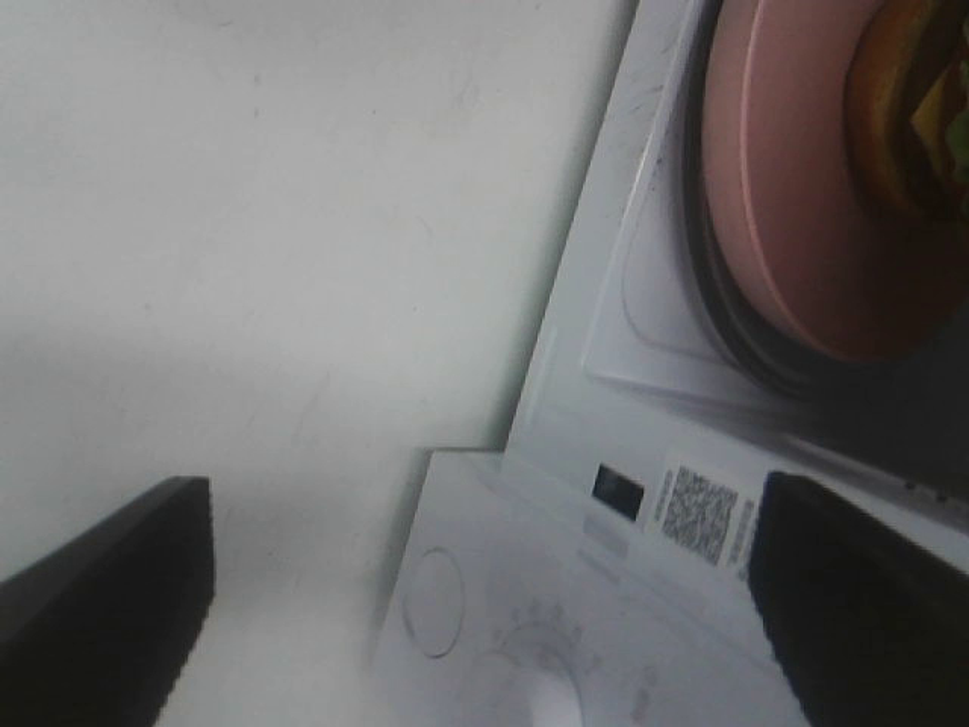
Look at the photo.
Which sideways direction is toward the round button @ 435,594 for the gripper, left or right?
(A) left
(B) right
A
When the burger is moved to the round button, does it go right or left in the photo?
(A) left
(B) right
A
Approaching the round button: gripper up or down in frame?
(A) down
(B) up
A
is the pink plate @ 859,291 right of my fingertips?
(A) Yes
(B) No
A
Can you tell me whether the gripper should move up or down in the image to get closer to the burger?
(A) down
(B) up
B
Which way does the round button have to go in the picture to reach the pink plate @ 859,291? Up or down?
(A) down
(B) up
B
